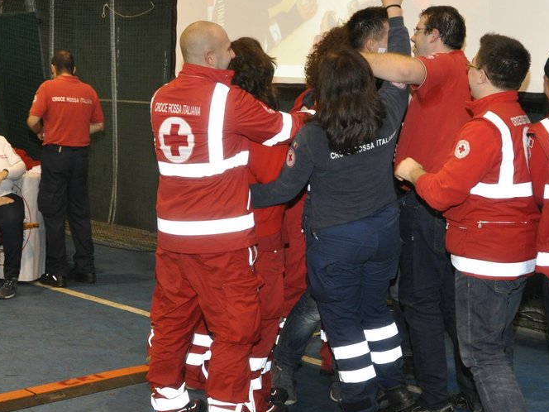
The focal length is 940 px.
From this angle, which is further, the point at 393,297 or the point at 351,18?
the point at 393,297

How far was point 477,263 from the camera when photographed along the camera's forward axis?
3.64 m

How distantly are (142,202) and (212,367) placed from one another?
6224mm

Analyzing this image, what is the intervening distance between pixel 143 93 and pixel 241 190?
243 inches

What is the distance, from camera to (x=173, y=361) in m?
4.11

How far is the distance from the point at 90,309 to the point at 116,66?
13.9 feet

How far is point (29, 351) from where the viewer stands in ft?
18.2

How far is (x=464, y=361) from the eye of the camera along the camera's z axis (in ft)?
12.2

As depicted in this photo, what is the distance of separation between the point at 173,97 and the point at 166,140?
0.58ft

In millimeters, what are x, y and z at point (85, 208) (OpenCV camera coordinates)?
(-1464, 25, 7561)

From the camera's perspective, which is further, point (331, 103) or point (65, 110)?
point (65, 110)

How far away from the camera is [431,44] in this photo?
434 centimetres

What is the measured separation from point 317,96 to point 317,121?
4.2 inches

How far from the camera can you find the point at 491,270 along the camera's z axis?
3620 mm

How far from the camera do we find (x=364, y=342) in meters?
4.16

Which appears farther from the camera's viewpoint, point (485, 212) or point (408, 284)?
point (408, 284)

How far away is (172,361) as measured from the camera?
411 cm

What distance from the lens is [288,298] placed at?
464 cm

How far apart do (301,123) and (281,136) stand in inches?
6.7

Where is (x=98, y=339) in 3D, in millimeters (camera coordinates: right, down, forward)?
(-1049, 807, 5797)

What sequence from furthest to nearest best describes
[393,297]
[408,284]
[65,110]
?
[65,110] → [393,297] → [408,284]

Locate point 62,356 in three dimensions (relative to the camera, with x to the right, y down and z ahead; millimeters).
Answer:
(-1182, 846, 5430)

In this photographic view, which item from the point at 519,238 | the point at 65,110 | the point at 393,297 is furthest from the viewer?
the point at 65,110
